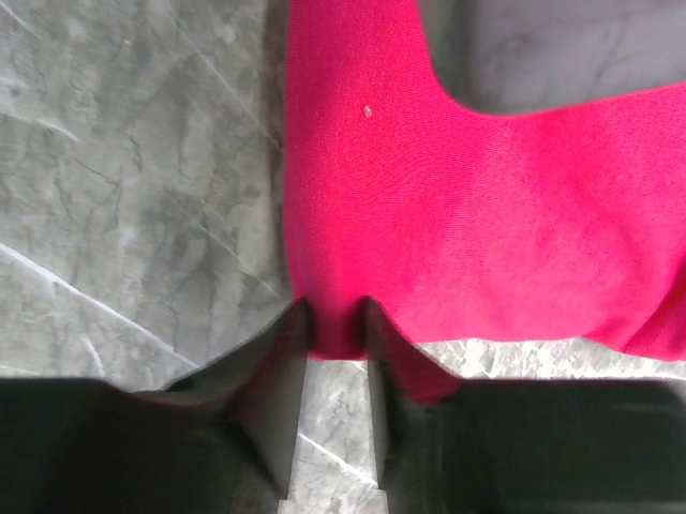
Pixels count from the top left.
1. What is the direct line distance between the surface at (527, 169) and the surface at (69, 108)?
Roughly 14.5 centimetres
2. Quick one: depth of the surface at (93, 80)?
Roughly 11.0 centimetres
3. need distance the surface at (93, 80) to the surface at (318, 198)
Roughly 6.9 centimetres
